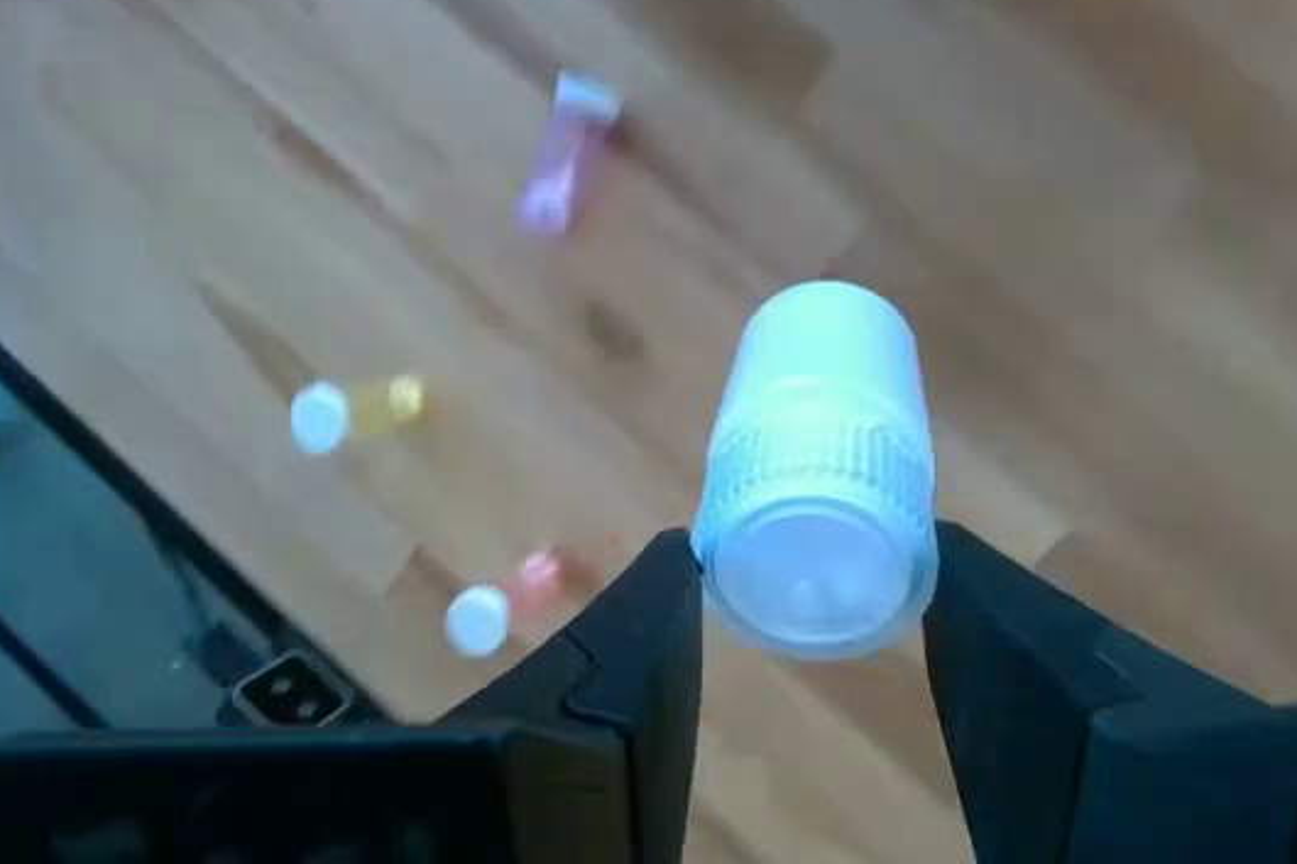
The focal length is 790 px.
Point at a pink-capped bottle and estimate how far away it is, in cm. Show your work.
Position in the image: (583, 118)
Edges: (545, 234), (593, 80)
Size in pixels = sqrt((593 - 545)^2 + (234 - 80)^2) = 161 px
Actual size: about 6.8 cm
Distance from the camera = focal length * actual size / size in pixels = 790 * 6.8 / 161 = 33.4 cm
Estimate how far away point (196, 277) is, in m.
0.42
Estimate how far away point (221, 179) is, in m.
0.40
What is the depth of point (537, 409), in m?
0.38
